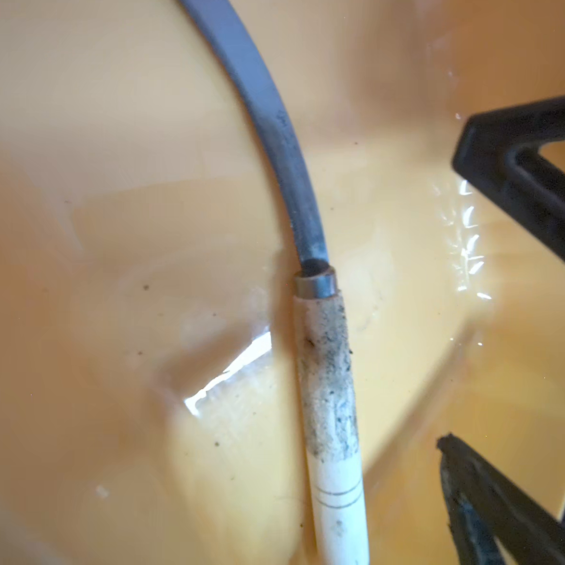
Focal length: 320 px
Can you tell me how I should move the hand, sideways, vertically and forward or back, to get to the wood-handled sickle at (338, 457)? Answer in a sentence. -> Move 2.7 centimetres right, 3.8 centimetres down and 2.5 centimetres forward.
